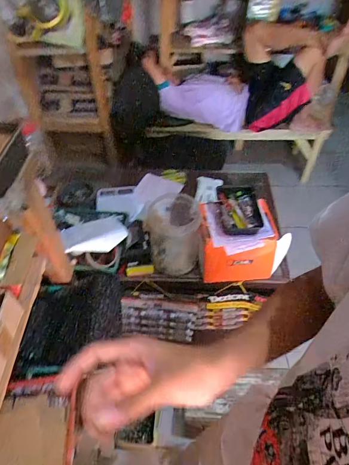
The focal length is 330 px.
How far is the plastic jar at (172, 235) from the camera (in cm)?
95.6
